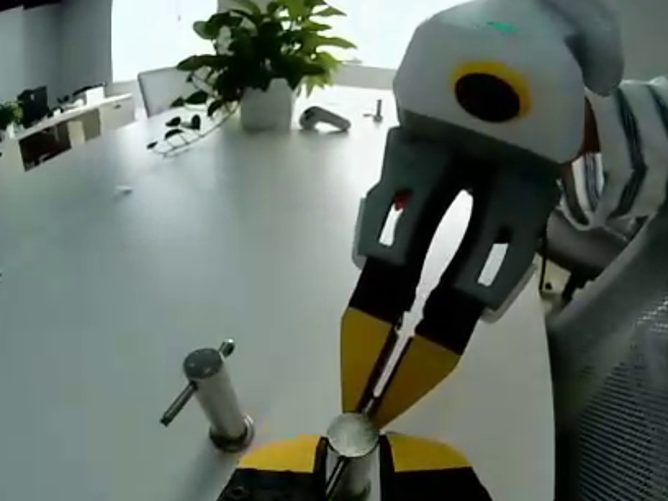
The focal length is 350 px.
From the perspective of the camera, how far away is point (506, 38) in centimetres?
8.3

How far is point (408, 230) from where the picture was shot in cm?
13.9

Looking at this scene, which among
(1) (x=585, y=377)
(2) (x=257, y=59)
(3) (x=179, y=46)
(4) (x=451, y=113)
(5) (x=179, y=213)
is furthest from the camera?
(3) (x=179, y=46)

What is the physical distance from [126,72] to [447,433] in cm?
429.6

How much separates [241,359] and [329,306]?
83mm

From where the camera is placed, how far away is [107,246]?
13.29 inches

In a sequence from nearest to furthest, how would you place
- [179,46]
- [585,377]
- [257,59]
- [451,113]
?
[451,113] < [585,377] < [257,59] < [179,46]

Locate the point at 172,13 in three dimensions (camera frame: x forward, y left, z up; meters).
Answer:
(2.512, 1.560, 2.328)

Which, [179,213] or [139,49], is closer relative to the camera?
[179,213]

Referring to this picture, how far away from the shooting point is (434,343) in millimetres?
124

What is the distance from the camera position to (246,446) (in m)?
0.166

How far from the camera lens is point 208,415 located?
149 millimetres

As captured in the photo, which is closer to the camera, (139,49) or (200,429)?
(200,429)

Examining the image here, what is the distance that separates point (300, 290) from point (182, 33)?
3.438m

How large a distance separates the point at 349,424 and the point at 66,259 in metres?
0.376

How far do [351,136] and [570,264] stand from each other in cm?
85.5

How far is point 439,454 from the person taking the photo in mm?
83

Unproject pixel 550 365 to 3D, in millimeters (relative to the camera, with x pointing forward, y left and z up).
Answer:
(240, -184, -94)

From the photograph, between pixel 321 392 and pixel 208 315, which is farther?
pixel 208 315

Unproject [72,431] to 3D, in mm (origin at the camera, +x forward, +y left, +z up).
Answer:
(153, 172, -110)

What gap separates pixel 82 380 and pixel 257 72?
0.666 metres

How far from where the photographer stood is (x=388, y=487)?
7.4 cm

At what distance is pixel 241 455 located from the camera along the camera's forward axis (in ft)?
0.529
